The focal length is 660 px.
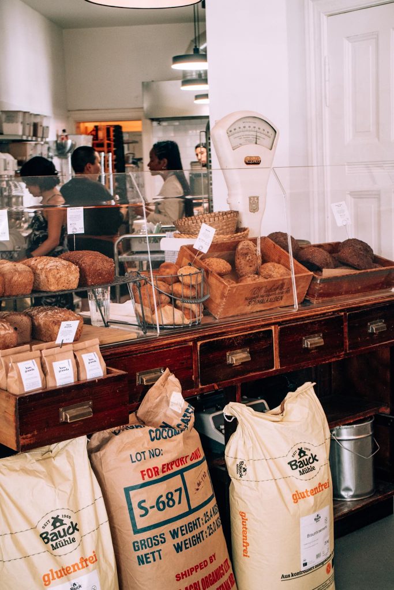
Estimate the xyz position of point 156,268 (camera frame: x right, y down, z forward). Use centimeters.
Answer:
(-14, -9, 222)

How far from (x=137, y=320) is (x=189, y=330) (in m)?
0.17

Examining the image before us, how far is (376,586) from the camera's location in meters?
2.23

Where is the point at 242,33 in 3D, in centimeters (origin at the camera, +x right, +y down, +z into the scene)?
(24, -137, 347)

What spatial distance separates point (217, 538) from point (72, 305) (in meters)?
0.88

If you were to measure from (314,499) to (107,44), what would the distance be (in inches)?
308

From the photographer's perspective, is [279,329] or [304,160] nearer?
[279,329]

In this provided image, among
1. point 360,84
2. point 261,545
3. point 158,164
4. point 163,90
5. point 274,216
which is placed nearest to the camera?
point 261,545

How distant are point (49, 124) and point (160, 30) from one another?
1.98 meters

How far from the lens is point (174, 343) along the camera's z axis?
196 centimetres

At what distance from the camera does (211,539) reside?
1875 millimetres

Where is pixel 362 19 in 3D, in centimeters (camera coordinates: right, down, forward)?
(80, -134, 322)

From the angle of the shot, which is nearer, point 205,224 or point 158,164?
point 205,224

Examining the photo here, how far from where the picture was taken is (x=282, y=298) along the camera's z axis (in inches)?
89.3

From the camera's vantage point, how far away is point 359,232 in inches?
108

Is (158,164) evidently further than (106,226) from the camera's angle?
Yes

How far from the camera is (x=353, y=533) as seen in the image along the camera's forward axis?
258 cm

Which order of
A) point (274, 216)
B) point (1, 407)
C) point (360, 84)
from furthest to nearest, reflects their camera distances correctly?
point (360, 84) → point (274, 216) → point (1, 407)

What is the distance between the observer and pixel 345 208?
2.63 m

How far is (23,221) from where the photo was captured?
2.07 m

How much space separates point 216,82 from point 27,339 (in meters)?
2.22

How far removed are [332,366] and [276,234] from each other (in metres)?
0.74

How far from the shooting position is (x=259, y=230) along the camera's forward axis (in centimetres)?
245
